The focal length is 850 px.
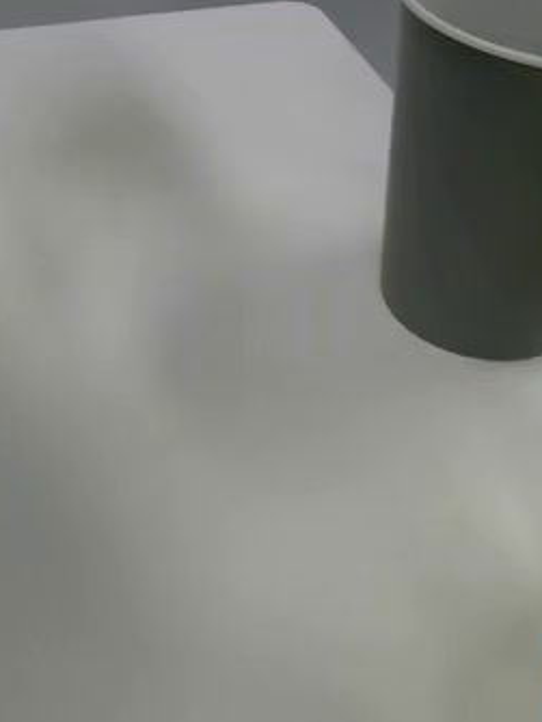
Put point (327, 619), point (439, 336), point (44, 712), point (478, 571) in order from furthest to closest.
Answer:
point (439, 336) → point (478, 571) → point (327, 619) → point (44, 712)

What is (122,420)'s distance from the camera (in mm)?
559

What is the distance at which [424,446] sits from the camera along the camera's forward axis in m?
0.563

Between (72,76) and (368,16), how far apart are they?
1388 mm

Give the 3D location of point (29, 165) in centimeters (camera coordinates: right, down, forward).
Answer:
(-21.8, -17.5, 77.4)

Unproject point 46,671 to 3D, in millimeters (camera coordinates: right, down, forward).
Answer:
(-117, 162, 427)

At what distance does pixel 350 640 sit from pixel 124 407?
21.9cm

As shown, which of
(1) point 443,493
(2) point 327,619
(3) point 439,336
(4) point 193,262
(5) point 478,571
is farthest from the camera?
(4) point 193,262

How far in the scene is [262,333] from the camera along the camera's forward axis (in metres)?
0.633

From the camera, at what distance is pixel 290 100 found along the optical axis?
0.894 m

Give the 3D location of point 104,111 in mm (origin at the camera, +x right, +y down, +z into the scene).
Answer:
(-165, -245, 856)

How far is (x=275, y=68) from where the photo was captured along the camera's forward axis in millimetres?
944

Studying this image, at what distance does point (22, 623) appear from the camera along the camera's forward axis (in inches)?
17.55

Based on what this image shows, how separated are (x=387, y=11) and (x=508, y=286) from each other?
174.3cm

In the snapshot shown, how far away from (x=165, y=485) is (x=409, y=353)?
21.4 centimetres

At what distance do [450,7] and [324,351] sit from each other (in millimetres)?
250

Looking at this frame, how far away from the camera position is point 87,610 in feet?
1.490

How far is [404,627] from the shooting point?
1.516ft

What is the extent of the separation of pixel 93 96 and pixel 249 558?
0.570 metres

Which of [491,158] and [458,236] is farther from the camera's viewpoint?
[458,236]

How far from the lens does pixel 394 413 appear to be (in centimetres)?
58.3

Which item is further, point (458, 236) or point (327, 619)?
point (458, 236)

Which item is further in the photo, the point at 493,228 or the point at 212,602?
the point at 493,228
